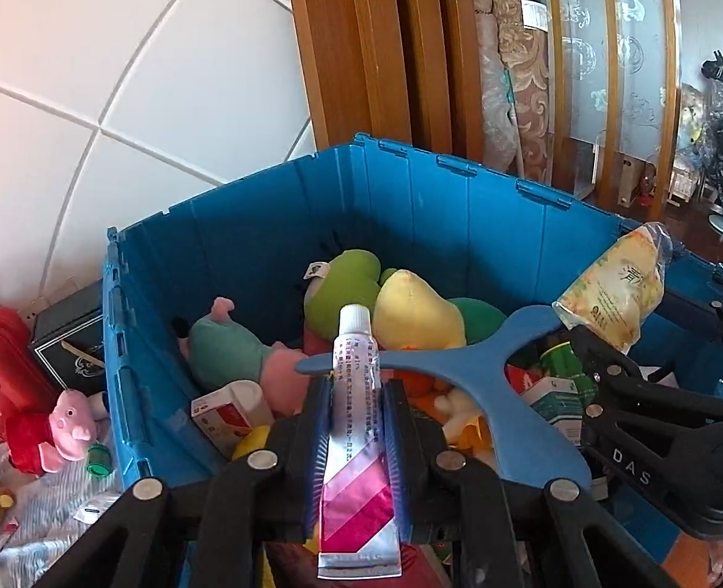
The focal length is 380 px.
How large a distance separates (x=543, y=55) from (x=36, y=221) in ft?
4.510

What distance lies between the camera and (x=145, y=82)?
21.48 inches

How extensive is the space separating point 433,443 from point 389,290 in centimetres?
23.7

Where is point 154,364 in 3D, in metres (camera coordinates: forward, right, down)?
(0.254, -0.158, 0.054)

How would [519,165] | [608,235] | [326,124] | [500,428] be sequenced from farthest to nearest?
[519,165] → [326,124] → [608,235] → [500,428]

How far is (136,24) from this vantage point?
47.4cm

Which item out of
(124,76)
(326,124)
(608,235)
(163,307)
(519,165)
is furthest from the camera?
(519,165)

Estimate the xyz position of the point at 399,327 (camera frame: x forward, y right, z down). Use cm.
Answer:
(31.9, 3.2, 2.9)

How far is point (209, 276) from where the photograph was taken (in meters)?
0.507

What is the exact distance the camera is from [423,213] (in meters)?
0.486

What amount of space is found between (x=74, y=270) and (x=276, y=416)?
571 mm

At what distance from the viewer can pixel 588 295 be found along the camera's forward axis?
17.2cm

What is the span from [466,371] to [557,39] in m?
1.283

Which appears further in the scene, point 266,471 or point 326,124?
point 326,124

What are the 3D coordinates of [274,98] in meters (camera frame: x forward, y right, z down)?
(0.727, -0.188, -0.428)

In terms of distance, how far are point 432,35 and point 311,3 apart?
0.306 metres

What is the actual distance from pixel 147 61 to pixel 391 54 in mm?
501

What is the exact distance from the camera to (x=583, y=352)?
0.164 metres

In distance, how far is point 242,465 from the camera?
3.00 inches

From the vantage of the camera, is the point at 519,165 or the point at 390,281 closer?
the point at 390,281

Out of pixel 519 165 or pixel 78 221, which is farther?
pixel 519 165

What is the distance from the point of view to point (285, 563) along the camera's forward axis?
0.574 feet

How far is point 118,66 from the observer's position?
1.626 feet
